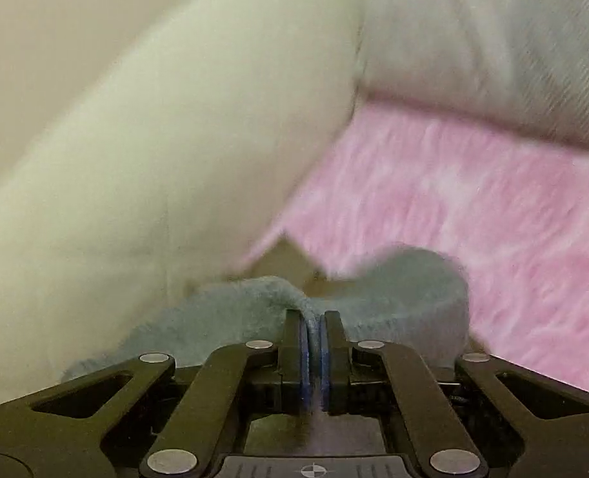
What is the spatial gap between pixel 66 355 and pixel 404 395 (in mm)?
524

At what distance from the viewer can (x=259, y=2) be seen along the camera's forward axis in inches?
24.67

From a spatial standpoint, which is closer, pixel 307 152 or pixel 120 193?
pixel 120 193

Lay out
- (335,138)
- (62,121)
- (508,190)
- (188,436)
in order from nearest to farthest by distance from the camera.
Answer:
(188,436)
(508,190)
(62,121)
(335,138)

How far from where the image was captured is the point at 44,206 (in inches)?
20.16

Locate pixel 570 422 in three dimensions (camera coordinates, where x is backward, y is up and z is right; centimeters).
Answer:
(-6.1, -2.9, 4.2)

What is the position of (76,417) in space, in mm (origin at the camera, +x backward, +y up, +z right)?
(-76, -32, -39)

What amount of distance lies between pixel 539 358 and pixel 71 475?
1.240 ft

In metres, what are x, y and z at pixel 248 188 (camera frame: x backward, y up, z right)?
(-0.617, 0.065, -0.060)

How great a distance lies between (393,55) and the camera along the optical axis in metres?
0.58

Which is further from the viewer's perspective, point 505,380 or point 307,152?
point 307,152

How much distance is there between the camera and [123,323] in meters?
0.53

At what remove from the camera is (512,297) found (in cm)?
39.6

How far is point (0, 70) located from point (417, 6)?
57.9 centimetres

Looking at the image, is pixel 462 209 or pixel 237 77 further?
pixel 237 77

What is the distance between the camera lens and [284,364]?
9.8 centimetres

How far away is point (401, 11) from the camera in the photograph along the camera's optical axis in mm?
547

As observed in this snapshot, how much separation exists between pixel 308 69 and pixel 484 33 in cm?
26.6

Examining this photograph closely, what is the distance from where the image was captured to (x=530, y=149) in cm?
48.2

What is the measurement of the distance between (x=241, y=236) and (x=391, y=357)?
53.4cm

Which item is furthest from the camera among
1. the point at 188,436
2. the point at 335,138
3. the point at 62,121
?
the point at 335,138

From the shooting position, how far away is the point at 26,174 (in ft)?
1.74

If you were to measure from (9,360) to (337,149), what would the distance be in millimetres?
511
